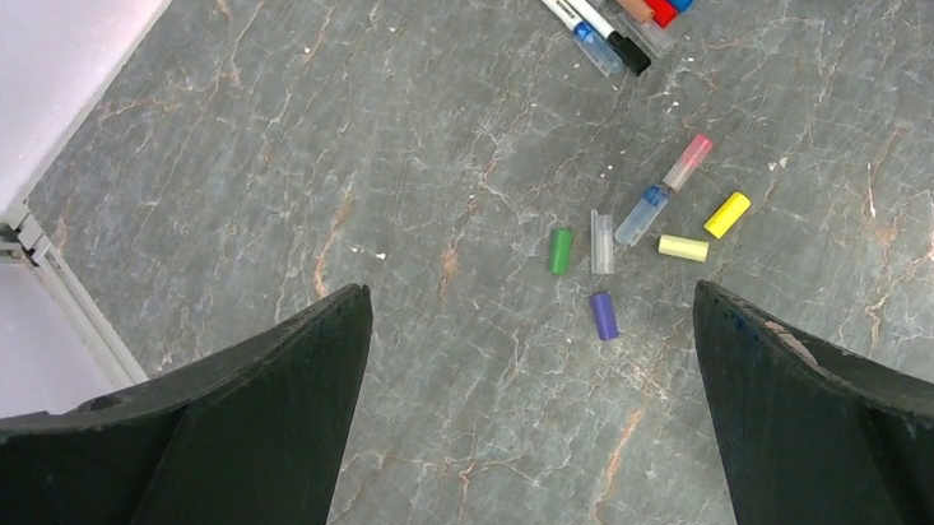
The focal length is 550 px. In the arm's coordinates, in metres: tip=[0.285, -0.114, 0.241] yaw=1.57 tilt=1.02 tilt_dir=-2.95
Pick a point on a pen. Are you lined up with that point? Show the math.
Pen: at (625, 46)
Spot straight below the gripper: (635, 290)
Offset right in the image ≈ -0.001 m
Offset up in the image ≈ 0.164 m
Image right, in the arm's axes = (cos(yaw), sin(yaw)) = (cos(1.57), sin(1.57)) = (0.001, 1.000)
Image up, in the arm's axes = (-sin(yaw), cos(yaw)) = (-1.000, 0.001)
Move = offset right × image right + offset up × image up = -0.001 × (0.001, 1.000) + 0.164 × (-1.000, 0.001) = (-0.164, -0.001) m
Goal = tip + move = (0.285, -0.114) + (-0.164, -0.001) = (0.121, -0.115) m
Distance to move = √((-0.164)² + (-0.001)²) = 0.164 m
Lined up (within 0.02 m)? 0.164 ≥ 0.02, so no
